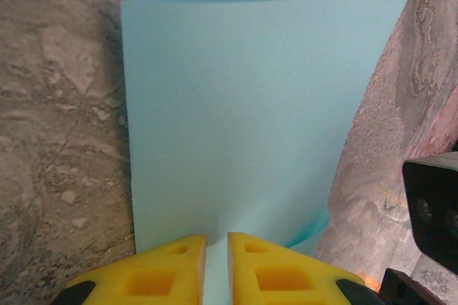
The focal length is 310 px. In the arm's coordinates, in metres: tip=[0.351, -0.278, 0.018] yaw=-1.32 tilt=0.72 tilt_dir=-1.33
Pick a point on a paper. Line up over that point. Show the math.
Paper: pixel (246, 81)
Where the gripper would land: (207, 244)
Offset right in the picture ~ 0.010 m
Offset up in the picture ~ 0.050 m
Picture right, in the arm's axes = (cos(yaw), sin(yaw)) = (cos(-1.32), sin(-1.32)) = (0.248, -0.969)
Picture up, in the arm's axes = (-sin(yaw), cos(yaw)) = (0.969, 0.248)
Move = offset right * picture right + offset up * picture up = 0.010 * (0.248, -0.969) + 0.050 * (0.969, 0.248) = (0.051, 0.003) m
New position = tip + move = (0.351, -0.278) + (0.051, 0.003) = (0.402, -0.275) m
Distance to move = sqrt(0.051**2 + 0.003**2) = 0.051 m
Lined up before moving (within 0.02 m)? 0.051 >= 0.02, so no
